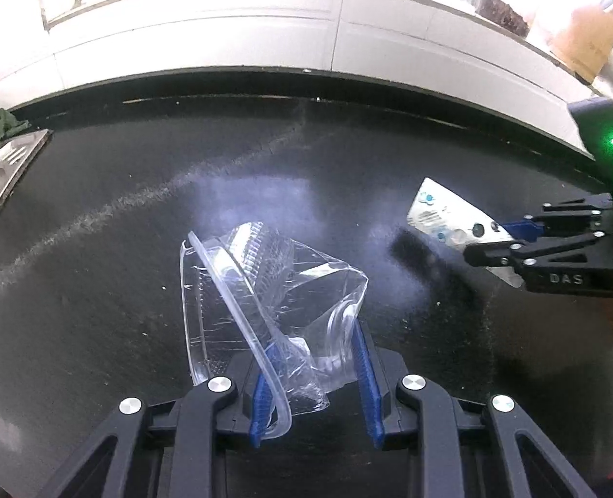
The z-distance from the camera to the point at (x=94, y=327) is 181 mm.
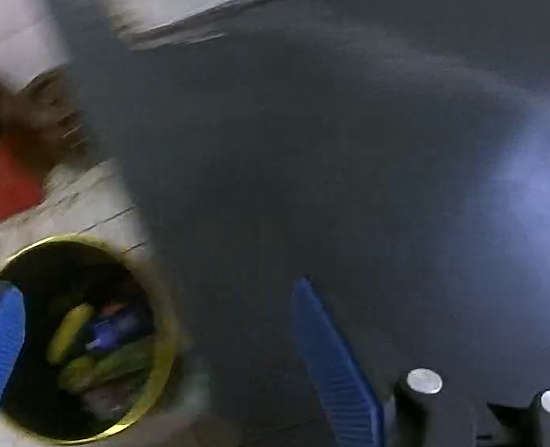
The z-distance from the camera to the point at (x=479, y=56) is 313 mm.
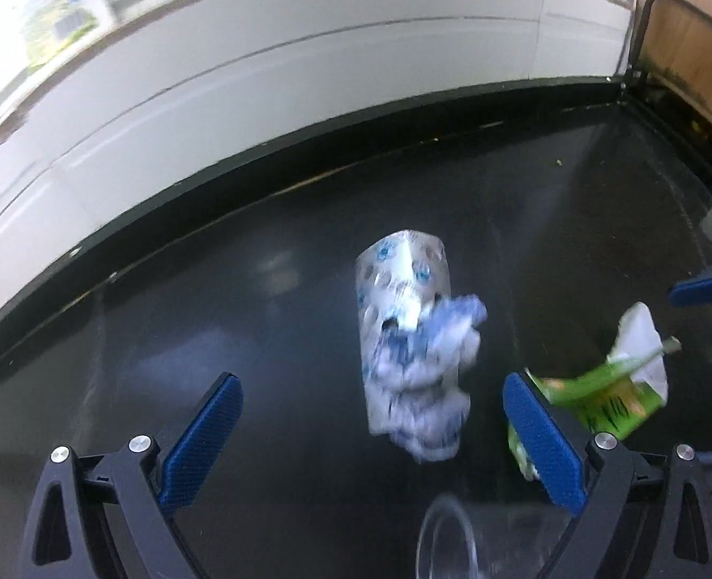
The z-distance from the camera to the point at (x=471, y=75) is 247 mm.
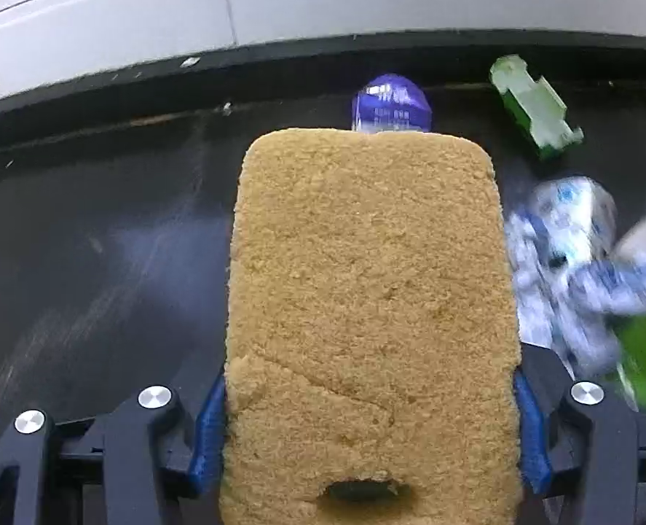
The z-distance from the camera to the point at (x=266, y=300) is 94 mm.
